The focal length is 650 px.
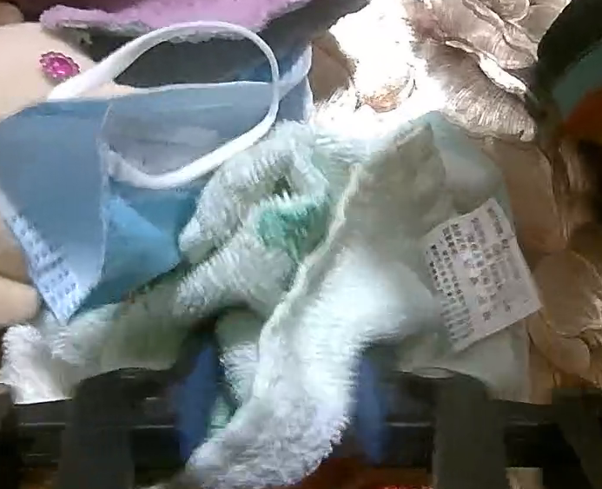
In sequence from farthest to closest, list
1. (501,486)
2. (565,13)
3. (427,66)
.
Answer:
1. (427,66)
2. (565,13)
3. (501,486)

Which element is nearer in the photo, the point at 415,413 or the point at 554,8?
the point at 415,413

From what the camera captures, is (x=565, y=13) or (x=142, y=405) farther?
(x=565, y=13)

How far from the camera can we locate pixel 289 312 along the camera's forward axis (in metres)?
0.116

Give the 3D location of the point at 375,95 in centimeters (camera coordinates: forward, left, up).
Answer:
(21.1, -2.5, 4.9)

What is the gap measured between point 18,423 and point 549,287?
161 millimetres

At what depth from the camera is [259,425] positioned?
10.5 cm

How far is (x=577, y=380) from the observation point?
0.609ft

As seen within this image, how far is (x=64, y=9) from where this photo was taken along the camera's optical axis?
0.175 meters

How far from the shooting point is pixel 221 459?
4.03 inches

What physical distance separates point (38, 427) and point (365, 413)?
5.1 centimetres

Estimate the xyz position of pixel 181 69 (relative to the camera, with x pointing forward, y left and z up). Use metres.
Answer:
(0.172, 0.033, 0.048)

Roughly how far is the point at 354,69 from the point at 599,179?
0.093 meters

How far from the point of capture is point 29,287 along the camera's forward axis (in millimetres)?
149

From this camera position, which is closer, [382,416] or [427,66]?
[382,416]

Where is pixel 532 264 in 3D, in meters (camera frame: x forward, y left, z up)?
(0.196, -0.073, -0.007)

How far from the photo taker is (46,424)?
0.088 metres

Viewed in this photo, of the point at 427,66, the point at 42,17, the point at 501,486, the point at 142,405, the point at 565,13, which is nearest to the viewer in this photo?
the point at 501,486

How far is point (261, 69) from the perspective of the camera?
7.00 inches

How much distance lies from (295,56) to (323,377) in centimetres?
10.7

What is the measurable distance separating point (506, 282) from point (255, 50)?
0.313 feet

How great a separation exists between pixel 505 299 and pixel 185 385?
0.068 meters

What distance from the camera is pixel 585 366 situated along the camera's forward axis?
18.7 cm
